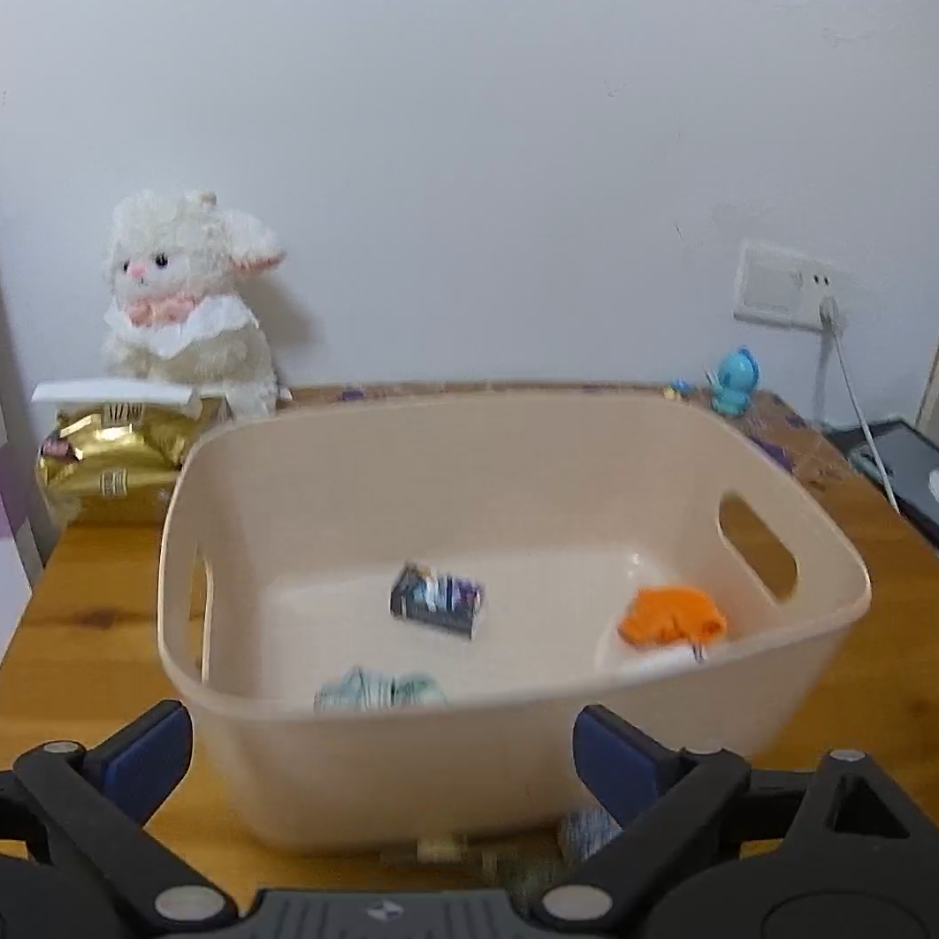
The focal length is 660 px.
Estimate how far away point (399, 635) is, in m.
0.38
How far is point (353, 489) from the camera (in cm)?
37.4
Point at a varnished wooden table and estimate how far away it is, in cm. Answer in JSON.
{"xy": [73, 614], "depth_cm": 39.4}
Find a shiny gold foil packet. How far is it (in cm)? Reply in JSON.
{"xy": [115, 462], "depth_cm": 44.9}
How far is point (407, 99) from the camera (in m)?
0.49
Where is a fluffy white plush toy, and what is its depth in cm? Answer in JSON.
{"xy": [184, 317], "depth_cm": 48.9}
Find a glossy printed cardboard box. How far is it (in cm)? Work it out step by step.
Location: (438, 599)
Edge pixels: (392, 587), (478, 612)
Size in the image = √((478 - 392)² + (612 - 587)²) = 90 px
Physical size ≈ 5.1 cm
Distance = focal length · physical size / size in the image = 660 · 5.1 / 90 = 37.4 cm
